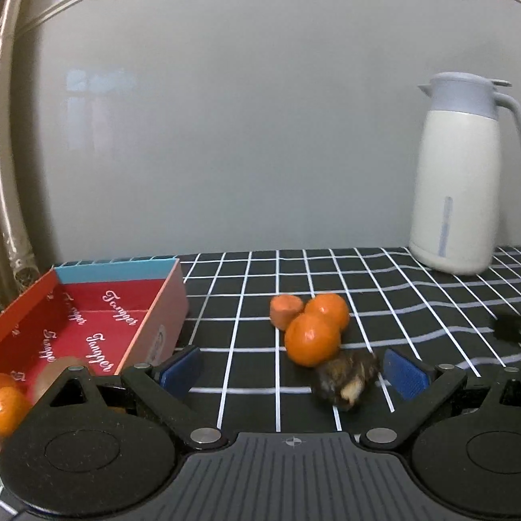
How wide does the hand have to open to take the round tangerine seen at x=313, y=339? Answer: Approximately 4.1 cm
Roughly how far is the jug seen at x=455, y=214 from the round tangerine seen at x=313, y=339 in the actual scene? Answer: Approximately 24.9 cm
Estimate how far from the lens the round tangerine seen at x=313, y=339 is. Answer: Approximately 20.6 cm
